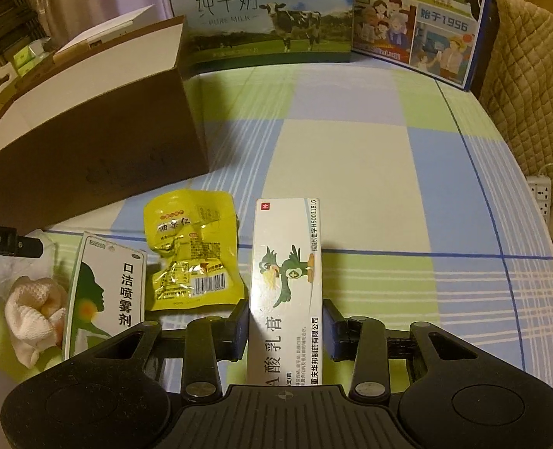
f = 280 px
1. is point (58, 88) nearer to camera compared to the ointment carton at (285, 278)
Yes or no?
No.
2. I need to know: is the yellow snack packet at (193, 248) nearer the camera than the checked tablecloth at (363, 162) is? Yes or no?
Yes.
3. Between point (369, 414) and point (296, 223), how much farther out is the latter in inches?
About 4.0 inches.
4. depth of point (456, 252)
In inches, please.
About 8.1 inches.
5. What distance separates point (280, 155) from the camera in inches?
About 11.4 inches.
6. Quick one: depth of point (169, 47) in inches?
About 14.2 inches.
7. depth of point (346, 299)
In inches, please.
About 7.7 inches.
